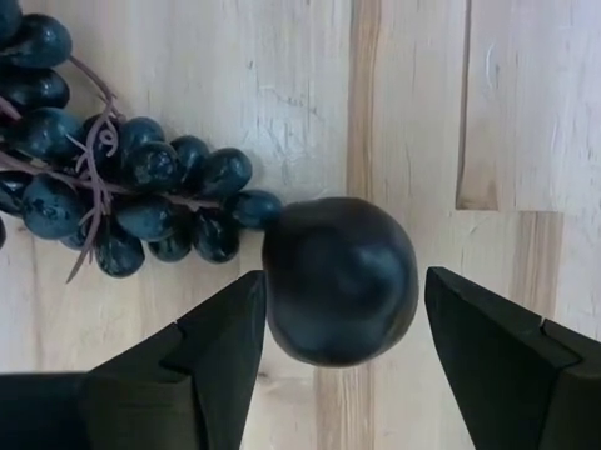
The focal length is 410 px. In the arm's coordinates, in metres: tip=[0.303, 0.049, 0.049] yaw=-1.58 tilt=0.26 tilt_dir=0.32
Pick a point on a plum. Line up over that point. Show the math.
Plum: pixel (342, 281)
Where the gripper would land: (355, 281)
Error right in the image ≈ -0.003 m
Error up in the image ≈ 0.000 m
Image right, in the arm's axes = (cos(yaw), sin(yaw)) = (cos(-1.58), sin(-1.58)) = (-0.009, -1.000)
Image up, in the arm's axes = (-sin(yaw), cos(yaw)) = (1.000, -0.009)
Move = error right × image right + error up × image up = -0.003 × (-0.009, -1.000) + 0.000 × (1.000, -0.009) = (0.000, 0.003) m
Target = tip + move = (0.303, 0.049) + (0.000, 0.003) = (0.303, 0.052) m
Length of the move = √(0.000² + 0.003²) = 0.003 m
Lined up before moving (within 0.02 m)? 0.003 < 0.02, so yes
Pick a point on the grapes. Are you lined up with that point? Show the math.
Grapes: pixel (65, 190)
Where the gripper would land: (355, 281)
Error right in the image ≈ -0.093 m
Error up in the image ≈ 0.025 m
Image right, in the arm's axes = (cos(yaw), sin(yaw)) = (cos(-1.58), sin(-1.58)) = (-0.009, -1.000)
Image up, in the arm's axes = (-sin(yaw), cos(yaw)) = (1.000, -0.009)
Move = error right × image right + error up × image up = -0.093 × (-0.009, -1.000) + 0.025 × (1.000, -0.009) = (0.026, 0.093) m
Target = tip + move = (0.303, 0.049) + (0.026, 0.093) = (0.329, 0.142) m
Length of the move = √(0.026² + 0.093²) = 0.097 m
Lined up (within 0.02 m)? 0.097 ≥ 0.02, so no
